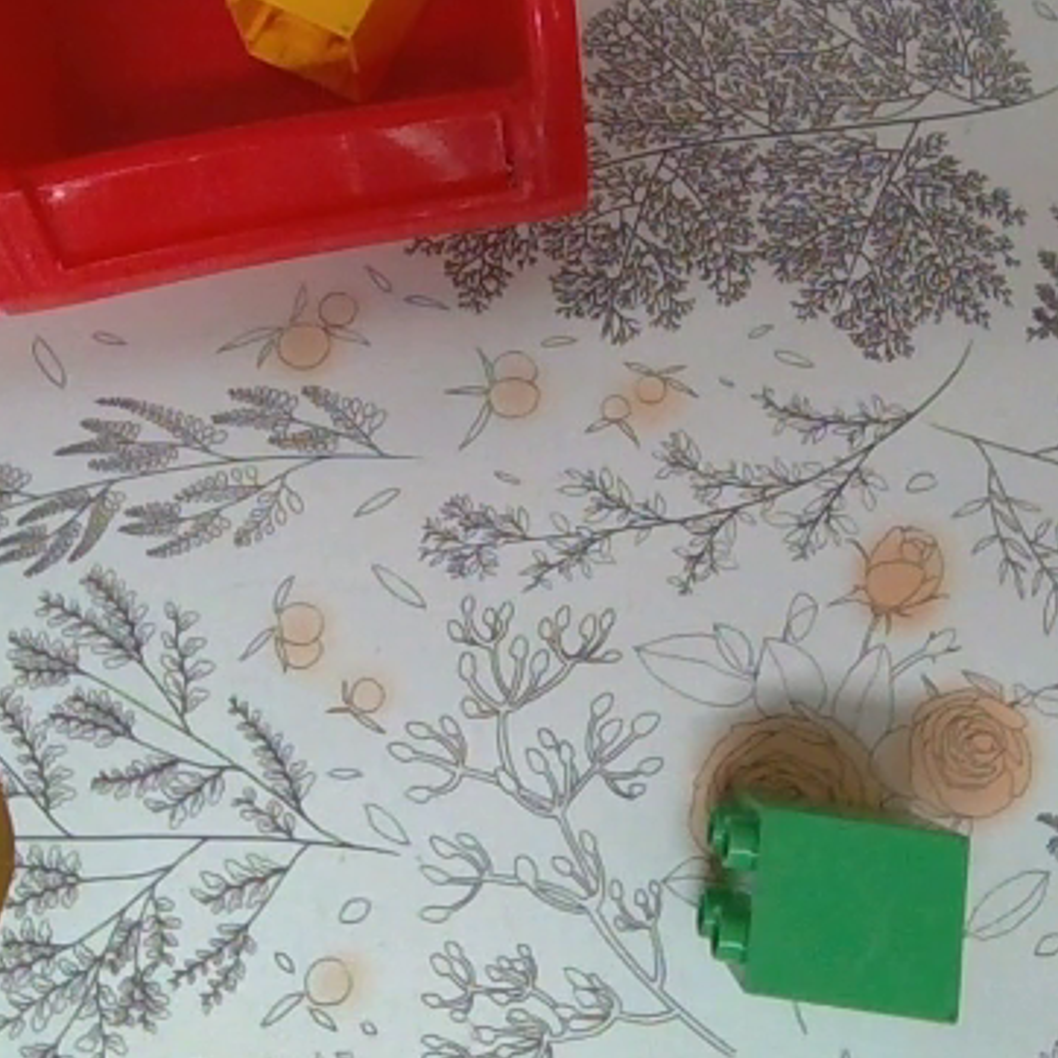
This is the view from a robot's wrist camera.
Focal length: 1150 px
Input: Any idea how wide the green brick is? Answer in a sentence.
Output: To grasp the green brick, the gripper must open about 0.033 m.
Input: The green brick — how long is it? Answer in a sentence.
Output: Taking its longest dimension, the green brick measures about 0.048 m.
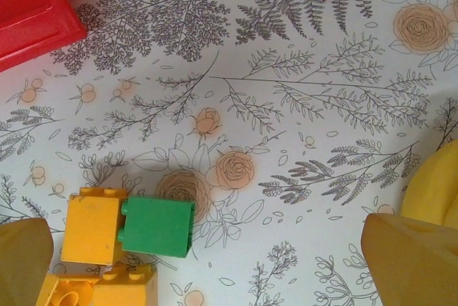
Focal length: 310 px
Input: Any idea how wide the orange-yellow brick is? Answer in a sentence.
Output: To grasp the orange-yellow brick, the gripper must open about 0.033 m.
